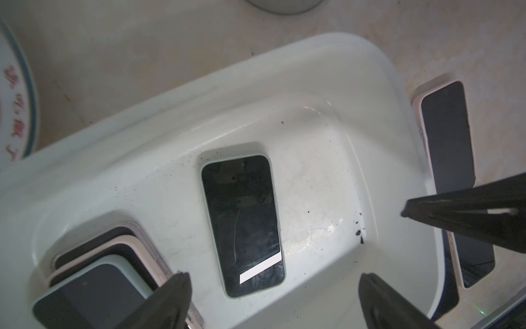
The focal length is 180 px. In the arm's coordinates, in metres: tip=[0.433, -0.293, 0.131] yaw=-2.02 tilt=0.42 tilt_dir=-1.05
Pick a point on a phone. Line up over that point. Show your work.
Phone: at (240, 195)
Spot straight below the gripper: (245, 209)
Gap right in the image ≈ -0.005 m
Gap up in the image ≈ 0.015 m
Image right, in the arm's axes = (cos(yaw), sin(yaw)) = (cos(-2.02), sin(-2.02)) = (-0.434, -0.901)
Image up, in the arm's axes = (-sin(yaw), cos(yaw)) = (0.901, -0.434)
Move = gap right * image right + gap up * image up = -0.005 * (-0.434, -0.901) + 0.015 * (0.901, -0.434) = (0.016, -0.002) m
New position = tip + move = (0.433, -0.293) + (0.016, -0.002) = (0.449, -0.295) m
Distance to move = sqrt(0.016^2 + (-0.002)^2) = 0.016 m
Lined up before moving (within 0.02 m)? 0.016 < 0.02, so yes
